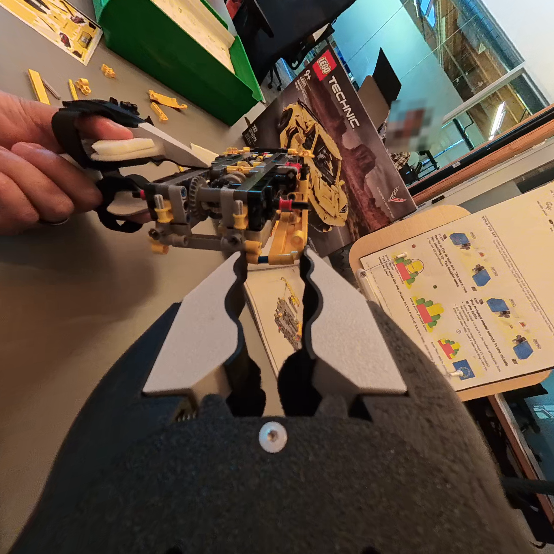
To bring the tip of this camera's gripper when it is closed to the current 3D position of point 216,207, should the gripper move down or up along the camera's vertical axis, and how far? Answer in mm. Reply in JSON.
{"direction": "up", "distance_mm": 30}

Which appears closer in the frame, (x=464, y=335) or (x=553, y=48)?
(x=464, y=335)

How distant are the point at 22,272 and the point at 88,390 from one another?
11.7 centimetres

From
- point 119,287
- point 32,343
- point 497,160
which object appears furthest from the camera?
point 497,160

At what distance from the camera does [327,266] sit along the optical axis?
0.381ft

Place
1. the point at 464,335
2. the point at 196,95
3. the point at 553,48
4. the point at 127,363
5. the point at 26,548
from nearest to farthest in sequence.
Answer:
the point at 26,548, the point at 127,363, the point at 464,335, the point at 196,95, the point at 553,48

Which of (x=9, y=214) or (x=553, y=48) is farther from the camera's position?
(x=553, y=48)

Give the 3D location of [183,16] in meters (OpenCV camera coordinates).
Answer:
(-0.197, -0.551, 0.491)

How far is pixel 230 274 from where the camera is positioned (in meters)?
0.109

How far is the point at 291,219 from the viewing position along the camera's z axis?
16.8cm

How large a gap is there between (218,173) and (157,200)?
0.185 feet

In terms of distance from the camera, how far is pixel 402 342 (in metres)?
0.076

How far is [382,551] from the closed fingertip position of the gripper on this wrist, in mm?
131

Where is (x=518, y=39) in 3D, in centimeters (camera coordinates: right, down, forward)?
(276.9, -272.9, 266.7)

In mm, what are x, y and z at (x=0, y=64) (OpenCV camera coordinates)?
(-299, -230, 252)

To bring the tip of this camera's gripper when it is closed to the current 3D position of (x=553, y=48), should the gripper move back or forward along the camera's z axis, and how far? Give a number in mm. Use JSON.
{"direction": "forward", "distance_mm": 2314}

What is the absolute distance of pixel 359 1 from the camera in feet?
12.325

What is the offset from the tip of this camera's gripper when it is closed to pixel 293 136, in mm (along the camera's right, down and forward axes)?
(40, -311, 385)

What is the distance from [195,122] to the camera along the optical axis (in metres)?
0.478

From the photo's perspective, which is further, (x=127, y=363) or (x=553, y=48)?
(x=553, y=48)

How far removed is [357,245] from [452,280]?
18.1 centimetres

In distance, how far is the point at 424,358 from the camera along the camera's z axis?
71 mm

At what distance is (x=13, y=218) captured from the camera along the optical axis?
161mm

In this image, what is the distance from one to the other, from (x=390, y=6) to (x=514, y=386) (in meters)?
5.520

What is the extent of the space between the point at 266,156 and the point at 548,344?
536mm

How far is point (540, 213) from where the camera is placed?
16.26 inches

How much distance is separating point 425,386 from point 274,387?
0.329 m
